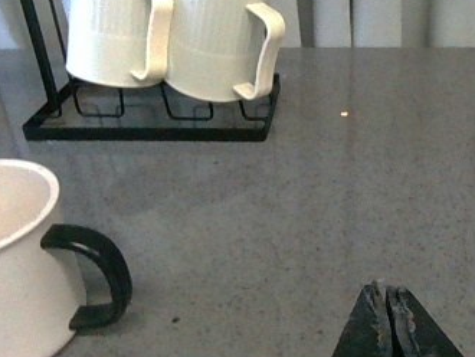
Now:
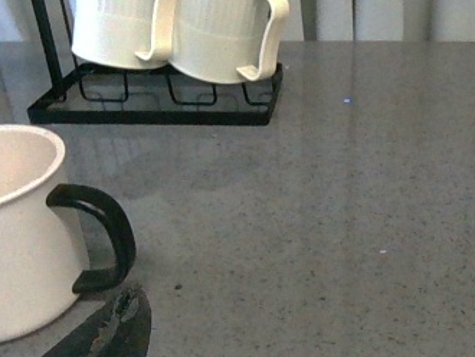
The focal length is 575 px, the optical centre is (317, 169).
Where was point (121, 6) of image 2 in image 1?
[115, 25]
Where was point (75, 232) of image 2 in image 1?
[71, 270]
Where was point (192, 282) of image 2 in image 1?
[189, 315]
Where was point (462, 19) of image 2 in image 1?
[461, 24]
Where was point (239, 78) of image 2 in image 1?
[236, 96]
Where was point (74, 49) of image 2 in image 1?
[68, 67]
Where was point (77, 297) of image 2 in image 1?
[73, 333]
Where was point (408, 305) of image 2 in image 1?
hidden
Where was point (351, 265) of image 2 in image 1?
[349, 295]
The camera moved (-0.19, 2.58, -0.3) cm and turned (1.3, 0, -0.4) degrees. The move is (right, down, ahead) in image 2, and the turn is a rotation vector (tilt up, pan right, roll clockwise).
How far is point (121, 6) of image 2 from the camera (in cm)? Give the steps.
Match in image 1: (115, 25)
Lens distortion: small
With the camera's turn undone = (115, 25) rotated by (-1.3, 0, 0.4) degrees = (117, 37)
Shift in y = 37 - 6 = 31 px
Pixels from centre = 37 - 169 = -132 px
Depth = (focal length × move down - pixels from centre × move ahead) / shift = (575 × 2.58 - (-132) × (-0.3)) / 31 = (1483.5 - 39.6) / 31 = 1443.9 / 31 = 46.6 cm
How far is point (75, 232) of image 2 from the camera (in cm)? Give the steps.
Match in image 1: (71, 270)
Lens distortion: small
With the camera's turn undone = (71, 270) rotated by (-1.3, 0, 0.4) degrees = (69, 282)
Shift in y = 282 - 232 = 50 px
Pixels from centre = 282 - 169 = 113 px
Depth = (focal length × move down - pixels from centre × move ahead) / shift = (575 × 2.58 - 113 × (-0.3)) / 50 = (1483.5 - (-33.9)) / 50 = 1517.4 / 50 = 30.3 cm
